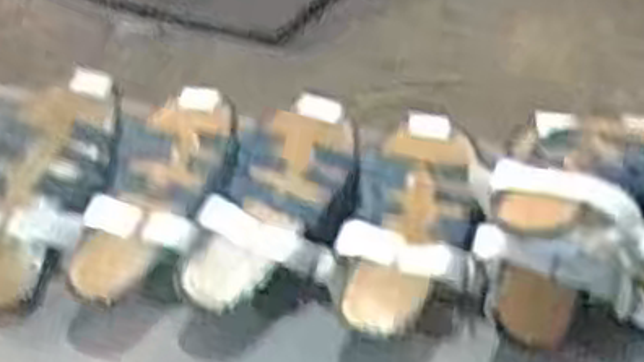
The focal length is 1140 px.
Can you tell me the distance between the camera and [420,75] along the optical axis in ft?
3.641

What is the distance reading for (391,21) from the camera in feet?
3.831

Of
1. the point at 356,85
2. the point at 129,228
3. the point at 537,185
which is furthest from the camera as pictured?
the point at 356,85

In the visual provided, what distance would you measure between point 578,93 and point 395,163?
0.861 ft

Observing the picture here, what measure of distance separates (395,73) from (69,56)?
0.327 meters

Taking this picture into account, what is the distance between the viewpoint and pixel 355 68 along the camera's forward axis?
1113 millimetres

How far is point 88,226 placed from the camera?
2.907ft

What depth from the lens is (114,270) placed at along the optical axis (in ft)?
2.823

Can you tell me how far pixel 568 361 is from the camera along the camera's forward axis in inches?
32.20

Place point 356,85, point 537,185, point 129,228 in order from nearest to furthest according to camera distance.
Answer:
1. point 537,185
2. point 129,228
3. point 356,85

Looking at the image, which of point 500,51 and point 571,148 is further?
point 500,51

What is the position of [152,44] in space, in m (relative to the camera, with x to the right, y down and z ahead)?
(-0.173, -0.139, 1.153)

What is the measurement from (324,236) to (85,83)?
0.870 ft

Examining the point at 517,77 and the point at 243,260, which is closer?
the point at 243,260

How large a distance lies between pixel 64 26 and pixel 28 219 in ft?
1.174

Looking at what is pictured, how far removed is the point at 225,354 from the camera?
0.828 meters

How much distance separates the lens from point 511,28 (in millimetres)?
1159

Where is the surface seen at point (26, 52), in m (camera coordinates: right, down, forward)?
(-0.296, -0.129, 1.133)

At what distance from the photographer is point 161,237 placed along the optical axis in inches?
33.96

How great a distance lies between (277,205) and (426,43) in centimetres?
33.8

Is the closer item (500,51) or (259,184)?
(259,184)

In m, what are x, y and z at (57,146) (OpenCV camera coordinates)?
(-0.220, -0.029, 0.942)

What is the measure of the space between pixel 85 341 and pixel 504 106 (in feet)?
1.499
